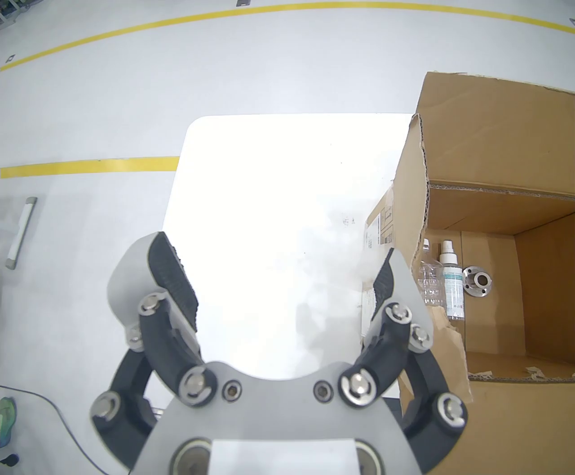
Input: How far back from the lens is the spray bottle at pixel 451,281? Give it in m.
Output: I'd estimate 0.355 m.
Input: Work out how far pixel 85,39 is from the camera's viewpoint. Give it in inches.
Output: Maybe 69.4 in.
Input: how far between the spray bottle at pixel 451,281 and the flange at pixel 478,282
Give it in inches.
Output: Looks like 2.8 in.
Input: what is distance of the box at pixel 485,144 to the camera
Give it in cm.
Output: Roughly 24.2 cm from the viewpoint.
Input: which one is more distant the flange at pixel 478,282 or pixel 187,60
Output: That would be pixel 187,60.
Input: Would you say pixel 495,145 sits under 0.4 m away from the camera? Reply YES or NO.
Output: YES
